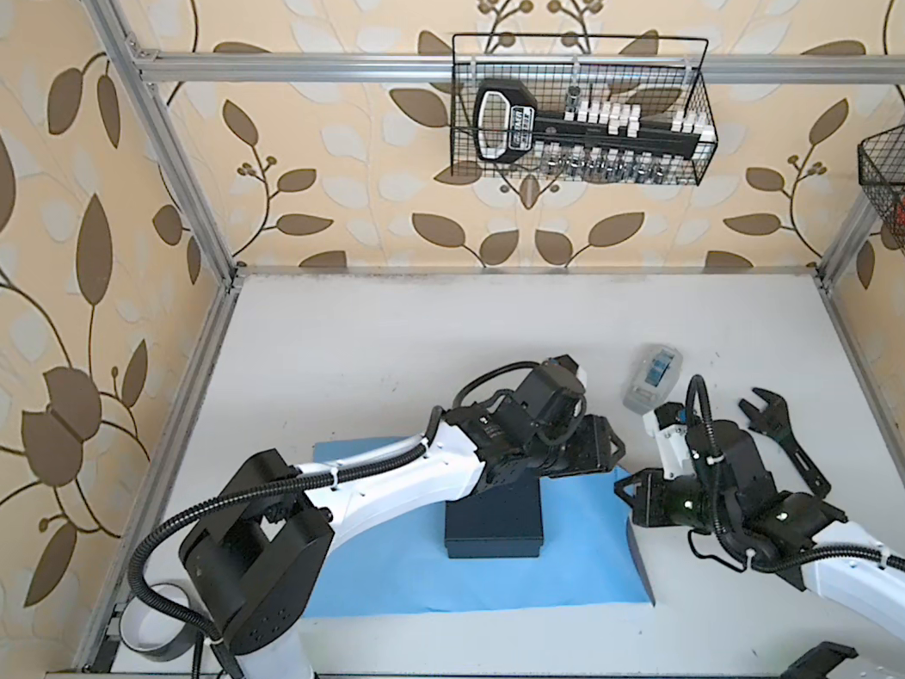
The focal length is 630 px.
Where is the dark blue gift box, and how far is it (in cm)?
(507, 521), 84.2 cm
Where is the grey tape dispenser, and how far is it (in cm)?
(655, 368), 102.1 cm
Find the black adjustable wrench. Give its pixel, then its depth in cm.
(773, 419), 100.4 cm
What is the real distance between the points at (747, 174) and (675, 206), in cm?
12.8
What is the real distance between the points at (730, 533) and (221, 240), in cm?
102.3
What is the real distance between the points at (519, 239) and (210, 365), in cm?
60.4
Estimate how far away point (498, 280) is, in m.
1.23
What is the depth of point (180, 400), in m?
1.11
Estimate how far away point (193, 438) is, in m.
1.01
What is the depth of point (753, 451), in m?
0.65
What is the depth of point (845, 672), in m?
0.64
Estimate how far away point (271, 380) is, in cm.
108.6
